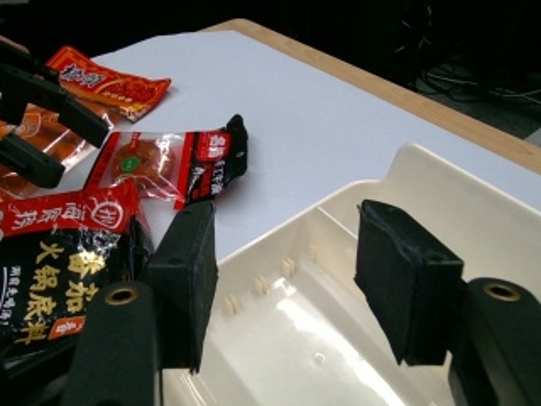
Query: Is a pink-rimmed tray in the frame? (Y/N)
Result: N
